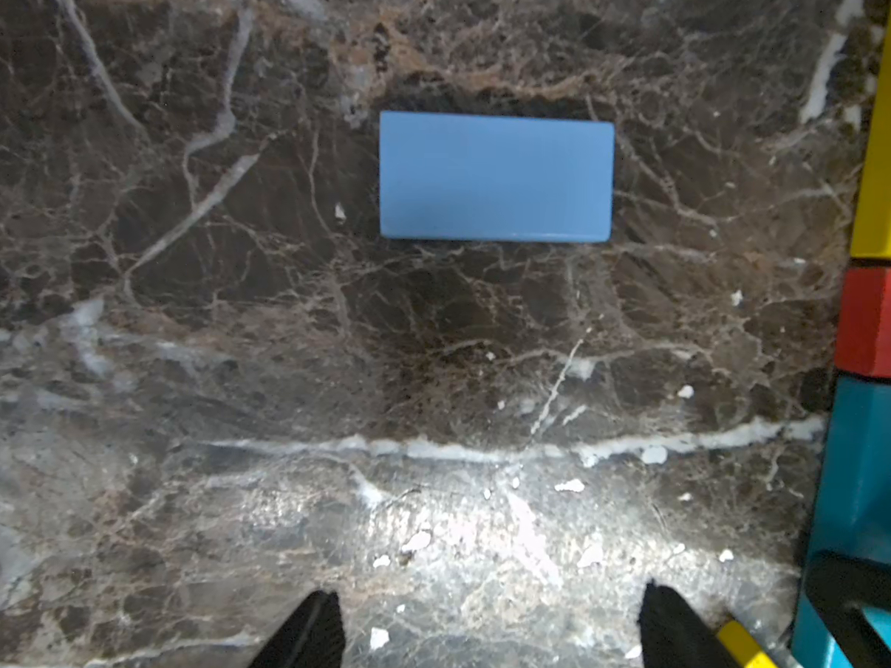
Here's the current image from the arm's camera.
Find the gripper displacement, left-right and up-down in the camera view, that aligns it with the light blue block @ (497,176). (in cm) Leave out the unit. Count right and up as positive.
+0.3, +6.3

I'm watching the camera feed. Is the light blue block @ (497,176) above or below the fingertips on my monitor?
above

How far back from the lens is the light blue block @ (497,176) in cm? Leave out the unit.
12.7

